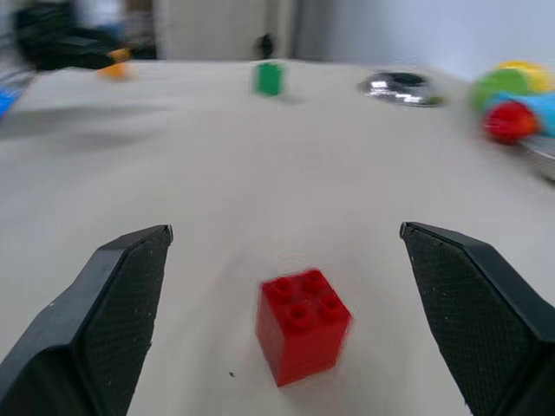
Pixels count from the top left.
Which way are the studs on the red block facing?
The studs are facing up.
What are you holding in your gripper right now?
You aren't holding anything.
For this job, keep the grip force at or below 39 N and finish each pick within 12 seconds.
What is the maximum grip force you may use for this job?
The maximum grip force is 39 N.
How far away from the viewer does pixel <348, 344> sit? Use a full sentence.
Along the camera's viewing axis, pixel <348, 344> is 0.178 m out.
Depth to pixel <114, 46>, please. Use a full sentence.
From the viewpoint of this photo, pixel <114, 46> is 0.372 m away.
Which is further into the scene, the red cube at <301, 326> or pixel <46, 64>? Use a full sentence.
Between the red cube at <301, 326> and pixel <46, 64>, the more distant from the lens is pixel <46, 64>.
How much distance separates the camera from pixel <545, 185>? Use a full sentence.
The distance from the camera to pixel <545, 185> is 0.351 m.
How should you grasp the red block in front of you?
By two opposite sides, gently.
